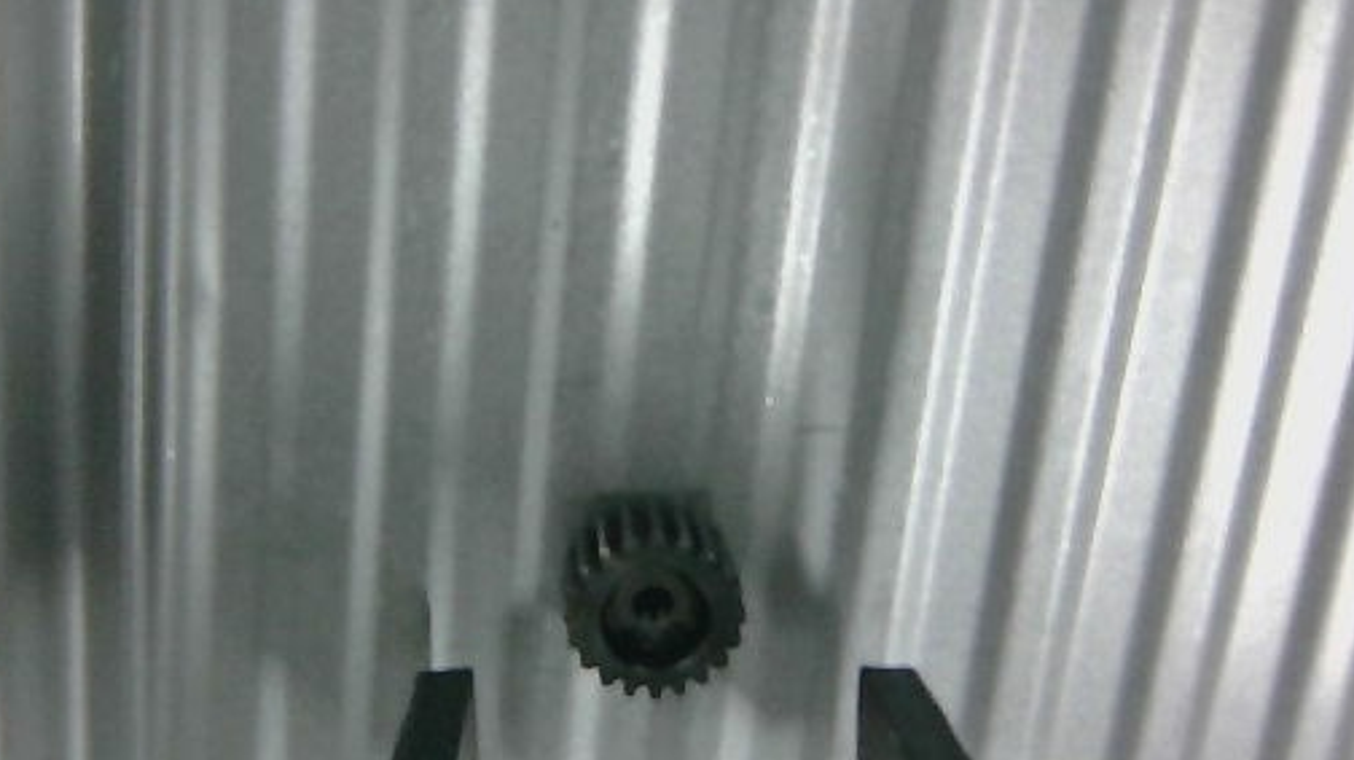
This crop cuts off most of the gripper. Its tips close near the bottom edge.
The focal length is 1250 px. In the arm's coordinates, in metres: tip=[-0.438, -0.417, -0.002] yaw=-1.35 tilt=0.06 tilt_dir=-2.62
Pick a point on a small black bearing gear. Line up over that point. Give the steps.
Small black bearing gear: pixel (654, 584)
Spot straight below the gripper: (663, 734)
Offset right in the image ≈ -0.002 m
Offset up in the image ≈ 0.025 m
Image right, in the arm's axes = (cos(yaw), sin(yaw)) = (cos(-1.35), sin(-1.35)) = (0.219, -0.976)
Image up, in the arm's axes = (-sin(yaw), cos(yaw)) = (0.976, 0.219)
Move = offset right * image right + offset up * image up = -0.002 * (0.219, -0.976) + 0.025 * (0.976, 0.219) = (0.024, 0.007) m
Goal = tip + move = (-0.438, -0.417) + (0.024, 0.007) = (-0.414, -0.410) m
Distance to move = sqrt(0.024^2 + 0.007^2) = 0.025 m
Lined up already (within 0.02 m)? 0.025 >= 0.02, so no
